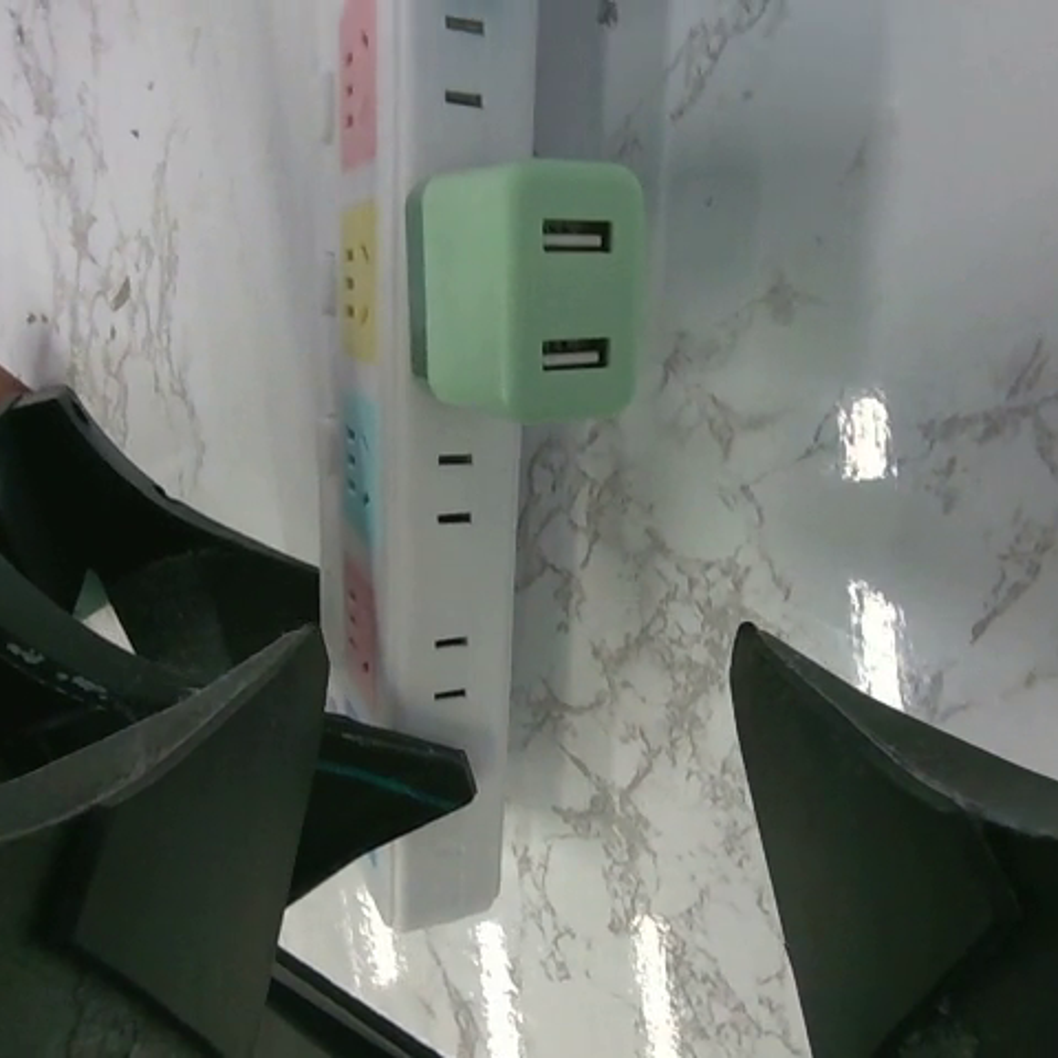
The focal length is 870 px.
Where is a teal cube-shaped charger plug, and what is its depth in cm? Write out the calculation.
Location: (525, 247)
Endpoints: (526, 162), (526, 422)
Apparent size = 422 - 162 = 260 px
True size ≈ 3.9 cm
Distance = focal length × true size / apparent size = 870 × 3.9 / 260 = 13.1 cm
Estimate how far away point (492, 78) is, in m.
0.166
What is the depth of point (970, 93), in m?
0.144
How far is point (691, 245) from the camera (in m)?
0.186
